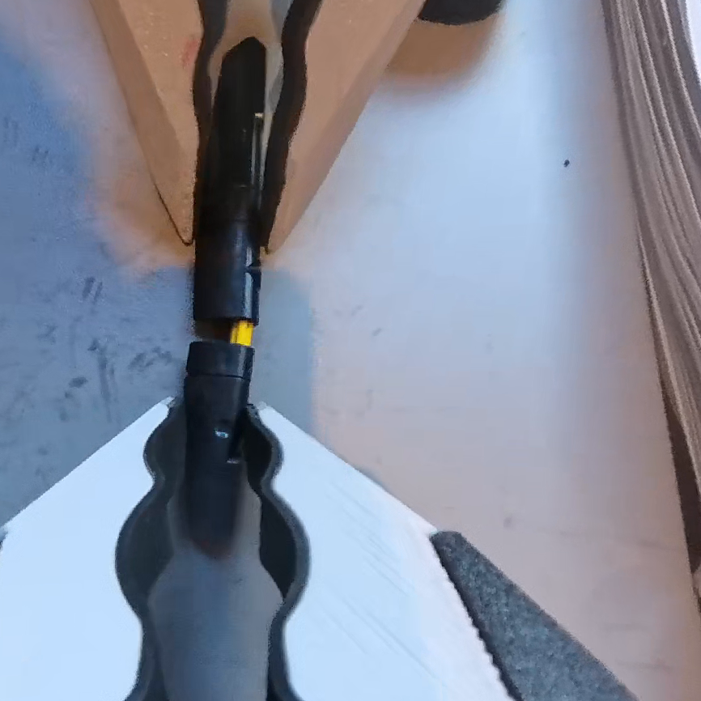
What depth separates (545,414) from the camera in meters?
0.169

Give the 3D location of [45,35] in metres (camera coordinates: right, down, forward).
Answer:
(-0.078, -0.078, 0.171)

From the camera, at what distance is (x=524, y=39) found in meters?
0.197

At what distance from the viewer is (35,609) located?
7.2 cm

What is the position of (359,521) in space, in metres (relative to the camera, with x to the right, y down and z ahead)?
(0.001, 0.027, 0.098)

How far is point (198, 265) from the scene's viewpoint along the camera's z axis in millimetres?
156

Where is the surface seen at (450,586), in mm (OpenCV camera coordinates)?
(13, 32, 87)

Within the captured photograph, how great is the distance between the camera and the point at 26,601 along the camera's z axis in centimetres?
7.3

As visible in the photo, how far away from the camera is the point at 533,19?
0.199 m

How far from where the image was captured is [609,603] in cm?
15.8

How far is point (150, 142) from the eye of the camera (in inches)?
5.62

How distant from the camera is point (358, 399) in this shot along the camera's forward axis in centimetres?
16.0
